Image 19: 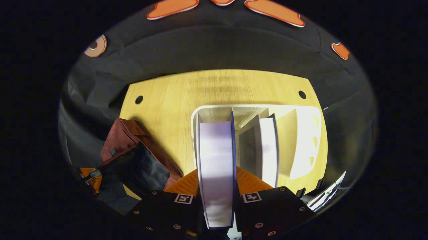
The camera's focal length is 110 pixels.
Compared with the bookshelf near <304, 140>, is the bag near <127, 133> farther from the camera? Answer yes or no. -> yes
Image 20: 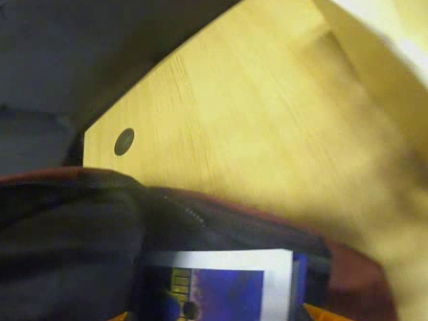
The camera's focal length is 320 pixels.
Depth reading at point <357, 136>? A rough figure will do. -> Estimated at 28 cm.
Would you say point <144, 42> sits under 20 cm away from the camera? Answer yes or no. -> no
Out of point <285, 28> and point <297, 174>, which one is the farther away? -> Probably point <285, 28>.
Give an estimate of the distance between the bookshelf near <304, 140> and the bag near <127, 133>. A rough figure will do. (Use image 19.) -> ~56 cm
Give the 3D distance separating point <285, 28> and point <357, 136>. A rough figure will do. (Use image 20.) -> Around 23 cm, point to point.
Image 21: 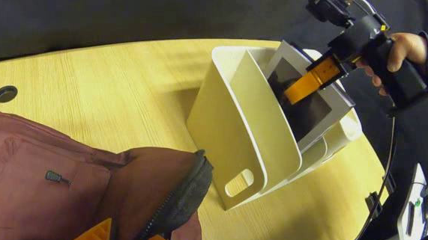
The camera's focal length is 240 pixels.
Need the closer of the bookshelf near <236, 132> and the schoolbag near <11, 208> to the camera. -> The schoolbag is closest.
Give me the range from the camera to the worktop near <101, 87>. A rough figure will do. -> About 50 cm.
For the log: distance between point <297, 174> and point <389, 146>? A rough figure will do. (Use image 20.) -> roughly 10 cm
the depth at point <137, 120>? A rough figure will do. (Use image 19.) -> About 43 cm from the camera.
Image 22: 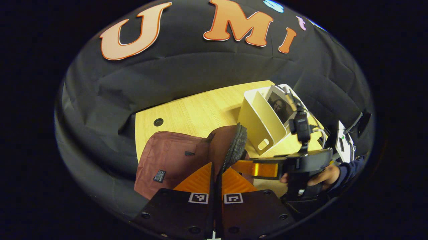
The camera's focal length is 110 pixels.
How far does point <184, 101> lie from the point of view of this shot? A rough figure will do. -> Its depth is about 64 cm.
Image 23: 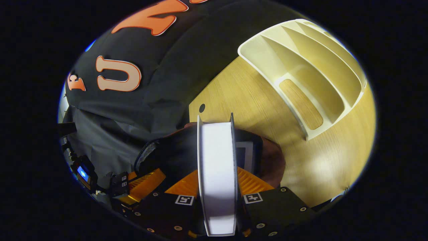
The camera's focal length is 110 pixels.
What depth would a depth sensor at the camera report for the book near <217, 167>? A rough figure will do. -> Around 10 cm.
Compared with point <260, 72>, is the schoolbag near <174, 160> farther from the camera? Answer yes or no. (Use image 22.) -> no
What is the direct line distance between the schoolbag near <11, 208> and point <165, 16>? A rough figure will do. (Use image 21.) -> I get 59 cm.
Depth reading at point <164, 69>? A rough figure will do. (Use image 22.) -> 40 cm from the camera.
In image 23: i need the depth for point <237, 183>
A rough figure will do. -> Depth: 9 cm.
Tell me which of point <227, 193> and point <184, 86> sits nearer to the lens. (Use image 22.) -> Point <227, 193>, it seems.
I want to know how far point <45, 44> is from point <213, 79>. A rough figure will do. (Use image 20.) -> About 28 cm.
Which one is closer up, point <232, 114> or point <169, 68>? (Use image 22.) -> Should be point <169, 68>.
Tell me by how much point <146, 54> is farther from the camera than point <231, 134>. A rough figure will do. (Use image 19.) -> It's 12 cm farther away.
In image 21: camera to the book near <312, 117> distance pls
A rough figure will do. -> Roughly 39 cm.
